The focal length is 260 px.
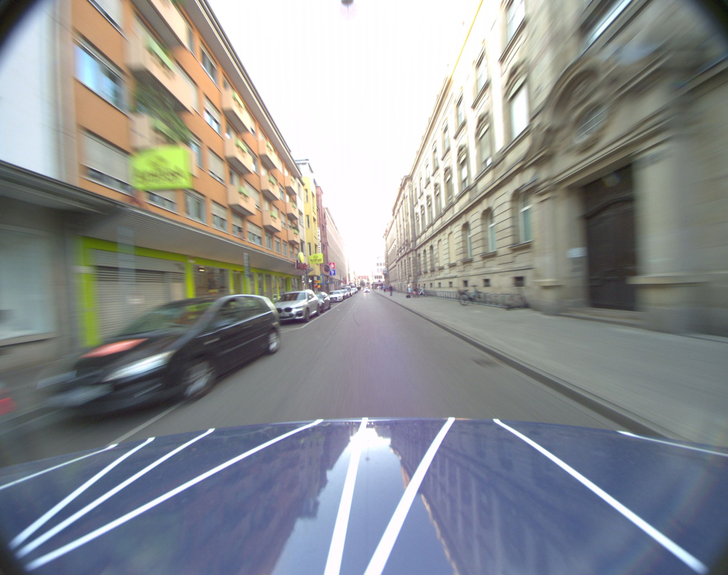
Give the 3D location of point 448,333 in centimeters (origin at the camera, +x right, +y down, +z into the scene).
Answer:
(273, 141, 841)

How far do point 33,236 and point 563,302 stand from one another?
1503 cm

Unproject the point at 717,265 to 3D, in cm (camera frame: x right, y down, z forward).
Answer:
(696, -49, 505)

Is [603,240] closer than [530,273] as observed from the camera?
Yes

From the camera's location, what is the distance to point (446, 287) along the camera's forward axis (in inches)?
923

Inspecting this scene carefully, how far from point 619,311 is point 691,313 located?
2.27 meters

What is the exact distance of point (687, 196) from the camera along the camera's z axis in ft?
17.5

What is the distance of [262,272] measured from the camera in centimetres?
1936

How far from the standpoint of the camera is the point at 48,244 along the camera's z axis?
6.42 m

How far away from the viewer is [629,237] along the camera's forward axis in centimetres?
701

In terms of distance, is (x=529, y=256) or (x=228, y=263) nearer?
(x=529, y=256)

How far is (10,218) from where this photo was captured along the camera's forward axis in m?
5.76

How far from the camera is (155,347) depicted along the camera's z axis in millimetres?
3784

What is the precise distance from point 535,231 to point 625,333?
5267mm

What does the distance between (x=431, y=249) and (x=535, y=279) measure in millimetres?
19709

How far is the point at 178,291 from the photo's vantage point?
10830 millimetres

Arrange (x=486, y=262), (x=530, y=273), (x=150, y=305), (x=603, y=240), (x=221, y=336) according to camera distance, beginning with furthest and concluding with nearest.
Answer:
(x=486, y=262)
(x=530, y=273)
(x=150, y=305)
(x=603, y=240)
(x=221, y=336)

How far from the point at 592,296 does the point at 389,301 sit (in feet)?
65.5

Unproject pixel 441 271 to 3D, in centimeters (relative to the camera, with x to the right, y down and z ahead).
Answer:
(771, -193, 2585)

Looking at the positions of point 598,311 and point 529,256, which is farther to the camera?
point 529,256

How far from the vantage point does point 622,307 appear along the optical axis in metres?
7.33

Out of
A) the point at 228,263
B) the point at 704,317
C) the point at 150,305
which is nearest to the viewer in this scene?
the point at 704,317

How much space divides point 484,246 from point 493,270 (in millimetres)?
2164
